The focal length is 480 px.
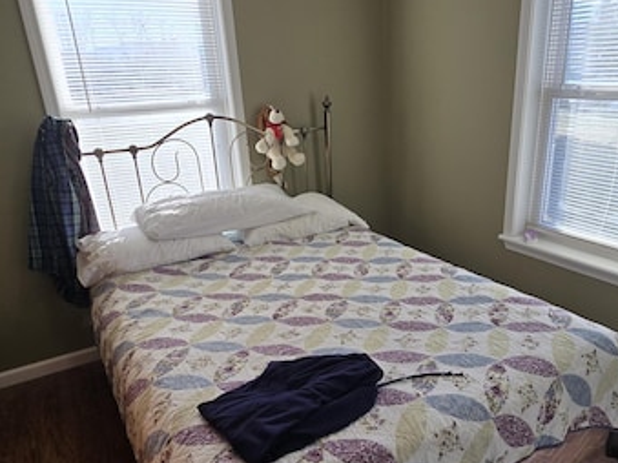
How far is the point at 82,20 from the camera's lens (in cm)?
244

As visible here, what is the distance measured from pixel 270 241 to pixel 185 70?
1.04 m

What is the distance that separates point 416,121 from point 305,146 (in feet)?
2.36

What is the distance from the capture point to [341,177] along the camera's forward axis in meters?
3.20

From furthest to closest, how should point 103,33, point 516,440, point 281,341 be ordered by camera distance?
point 103,33 → point 281,341 → point 516,440

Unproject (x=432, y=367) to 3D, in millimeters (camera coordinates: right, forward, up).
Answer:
(359, 1320, -390)

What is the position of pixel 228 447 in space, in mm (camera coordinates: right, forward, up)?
(-178, 1093, -499)

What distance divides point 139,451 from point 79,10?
6.77ft

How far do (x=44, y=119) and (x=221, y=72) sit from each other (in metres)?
0.91

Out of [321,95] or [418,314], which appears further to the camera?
[321,95]

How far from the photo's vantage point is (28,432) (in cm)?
218

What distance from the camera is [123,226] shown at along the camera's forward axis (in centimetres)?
268

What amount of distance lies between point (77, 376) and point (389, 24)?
2.74 meters

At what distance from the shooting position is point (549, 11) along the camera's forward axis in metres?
2.15

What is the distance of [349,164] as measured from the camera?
3.20 m

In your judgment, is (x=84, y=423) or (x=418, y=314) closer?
(x=418, y=314)

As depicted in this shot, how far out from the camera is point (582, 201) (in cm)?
221

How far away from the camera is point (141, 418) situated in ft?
4.34

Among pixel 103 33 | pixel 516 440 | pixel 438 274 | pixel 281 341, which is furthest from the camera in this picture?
pixel 103 33

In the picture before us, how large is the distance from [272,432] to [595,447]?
1191 mm

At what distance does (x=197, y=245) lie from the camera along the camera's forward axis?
236 centimetres

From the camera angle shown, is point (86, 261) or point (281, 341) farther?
point (86, 261)

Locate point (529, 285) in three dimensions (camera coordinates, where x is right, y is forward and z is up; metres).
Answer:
(1.19, 2.45, -0.29)
